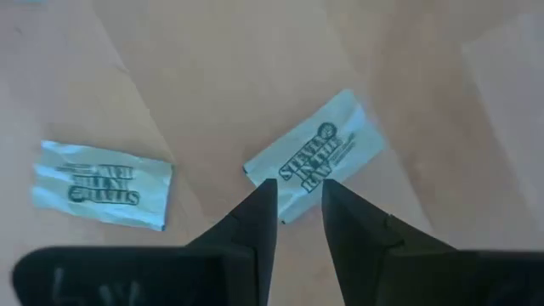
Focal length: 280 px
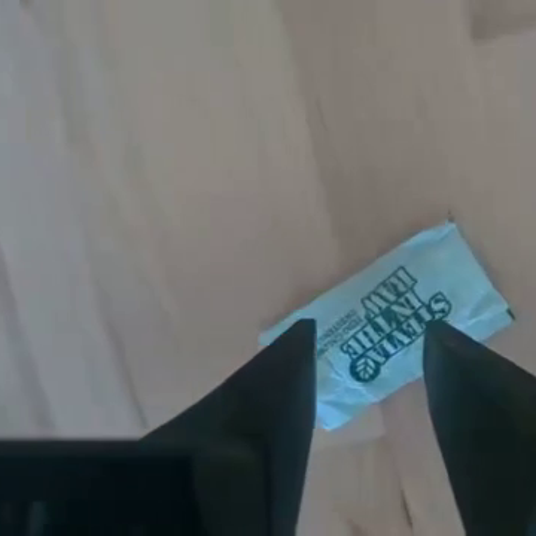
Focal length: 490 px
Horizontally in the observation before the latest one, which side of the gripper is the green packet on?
left
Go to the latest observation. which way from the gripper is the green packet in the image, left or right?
right
